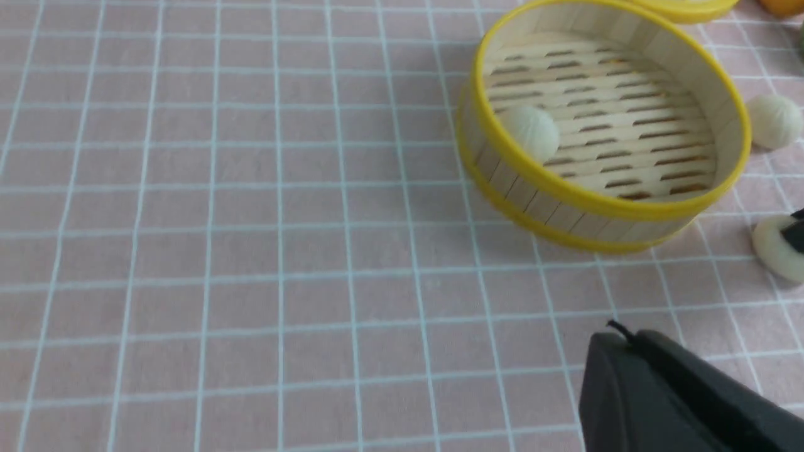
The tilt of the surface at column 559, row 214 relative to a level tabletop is 87°.
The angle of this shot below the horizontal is 60°.
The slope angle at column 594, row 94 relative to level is 1°.
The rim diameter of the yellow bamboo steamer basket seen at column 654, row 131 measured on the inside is 203 millimetres.
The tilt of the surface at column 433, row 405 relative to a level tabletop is 0°.
